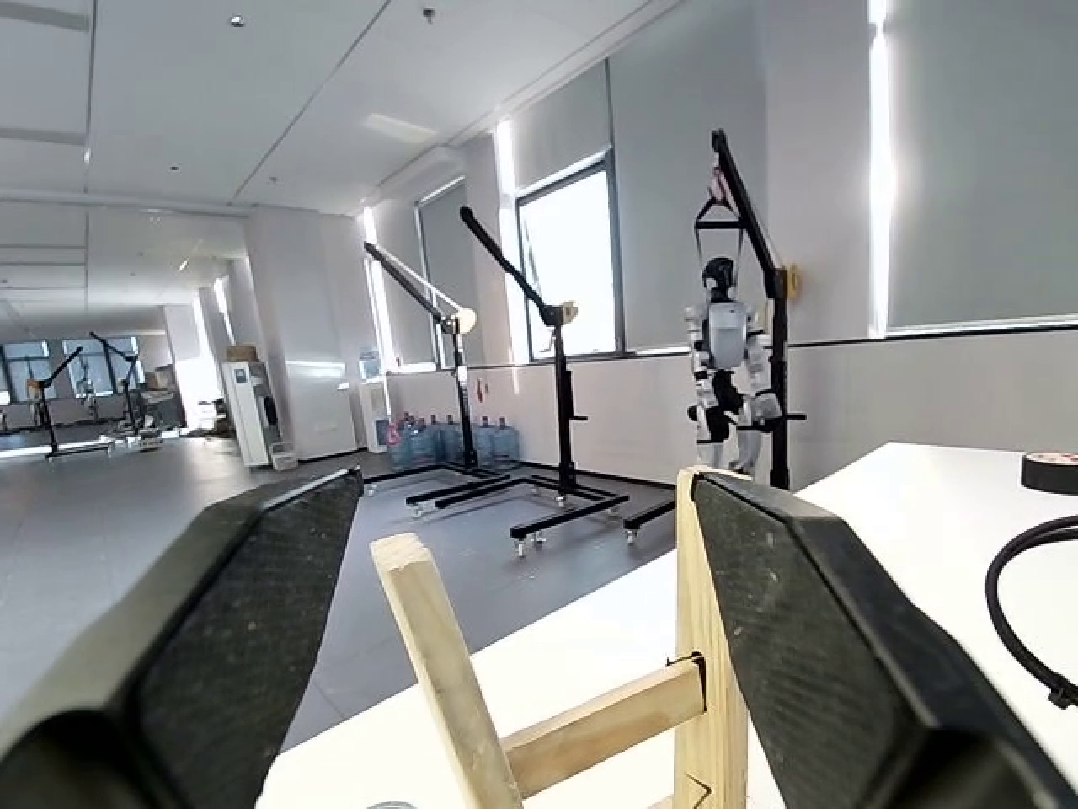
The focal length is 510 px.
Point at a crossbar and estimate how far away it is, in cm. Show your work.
Position in the image: (588, 723)
Opposite edges: (596, 699), (622, 752)
Size in pixels = √((622 − 596)² + (752 − 699)²) = 59 px
Physical size ≈ 2.3 cm
Depth = focal length × physical size / size in pixels = 510 × 2.3 / 59 = 19.9 cm
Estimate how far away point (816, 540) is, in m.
0.066
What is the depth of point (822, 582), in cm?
6.3
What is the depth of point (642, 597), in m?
0.550
